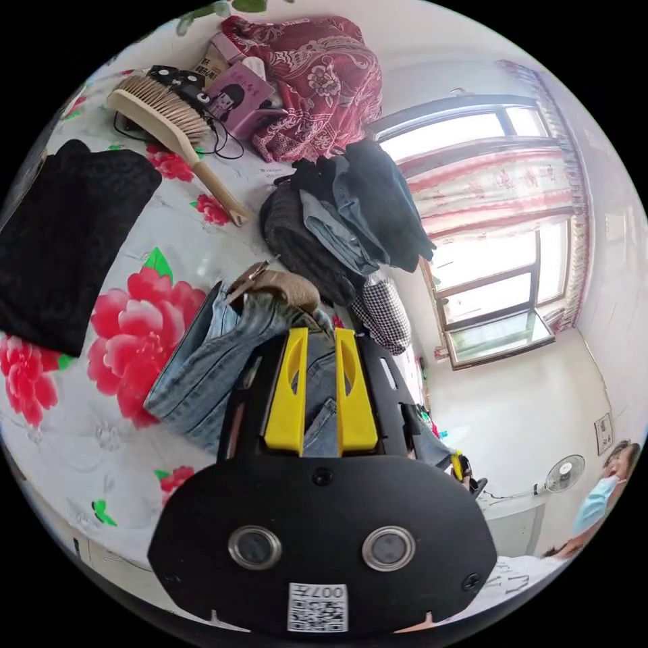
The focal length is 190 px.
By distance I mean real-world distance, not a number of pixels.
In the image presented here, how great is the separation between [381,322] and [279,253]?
0.392m

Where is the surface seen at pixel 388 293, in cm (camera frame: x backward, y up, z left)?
(-58.6, 11.6, -20.4)

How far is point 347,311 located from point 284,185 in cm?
46.5

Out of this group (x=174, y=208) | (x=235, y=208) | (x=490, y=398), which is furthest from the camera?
(x=490, y=398)

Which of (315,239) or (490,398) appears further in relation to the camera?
(490,398)

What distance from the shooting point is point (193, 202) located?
25.0 centimetres

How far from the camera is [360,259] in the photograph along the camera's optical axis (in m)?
0.521

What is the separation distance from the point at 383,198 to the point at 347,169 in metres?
0.102

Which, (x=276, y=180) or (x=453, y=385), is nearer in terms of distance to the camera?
(x=276, y=180)

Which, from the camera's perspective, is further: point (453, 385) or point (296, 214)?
point (453, 385)

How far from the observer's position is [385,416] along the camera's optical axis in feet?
0.229

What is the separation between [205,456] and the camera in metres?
0.188

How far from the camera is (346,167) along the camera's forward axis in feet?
1.081

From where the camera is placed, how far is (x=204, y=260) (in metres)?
0.264

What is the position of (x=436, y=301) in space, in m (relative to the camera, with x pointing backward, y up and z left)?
(-2.024, 0.334, -1.321)

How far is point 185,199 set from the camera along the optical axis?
23.6 cm

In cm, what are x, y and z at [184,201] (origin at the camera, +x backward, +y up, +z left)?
(-23.5, 22.7, 24.9)

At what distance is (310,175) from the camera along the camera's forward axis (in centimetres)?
37.3

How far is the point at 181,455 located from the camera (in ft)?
0.535

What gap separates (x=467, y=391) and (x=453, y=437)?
0.609 metres

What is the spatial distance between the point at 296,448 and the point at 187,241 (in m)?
0.332

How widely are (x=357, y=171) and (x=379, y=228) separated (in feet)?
0.494

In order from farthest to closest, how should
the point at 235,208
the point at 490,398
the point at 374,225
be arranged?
1. the point at 490,398
2. the point at 374,225
3. the point at 235,208
